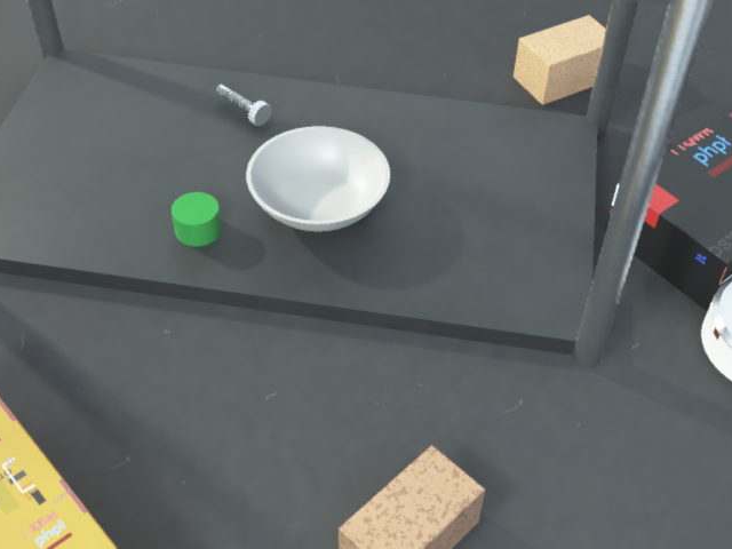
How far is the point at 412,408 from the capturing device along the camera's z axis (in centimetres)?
63.6

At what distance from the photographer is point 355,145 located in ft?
2.441

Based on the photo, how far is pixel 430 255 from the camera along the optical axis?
27.70 inches

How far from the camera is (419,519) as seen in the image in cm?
54.0

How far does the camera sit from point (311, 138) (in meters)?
0.749

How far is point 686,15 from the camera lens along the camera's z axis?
1.489 ft

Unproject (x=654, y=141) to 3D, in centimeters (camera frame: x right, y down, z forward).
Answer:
(14.9, -6.9, 51.0)

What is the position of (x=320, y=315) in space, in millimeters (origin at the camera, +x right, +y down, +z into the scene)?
(-31, 28, 681)

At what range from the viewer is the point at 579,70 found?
2.736 ft

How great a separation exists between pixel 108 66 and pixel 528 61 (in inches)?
13.89

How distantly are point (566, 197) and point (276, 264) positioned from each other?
225 millimetres

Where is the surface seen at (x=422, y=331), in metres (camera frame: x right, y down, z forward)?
(0.038, 0.038, 0.675)

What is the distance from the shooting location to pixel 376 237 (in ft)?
2.345

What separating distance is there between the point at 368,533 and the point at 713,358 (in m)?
0.272

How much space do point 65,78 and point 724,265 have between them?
539 millimetres

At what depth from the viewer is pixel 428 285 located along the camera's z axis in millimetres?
685

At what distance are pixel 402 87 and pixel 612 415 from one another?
0.358m
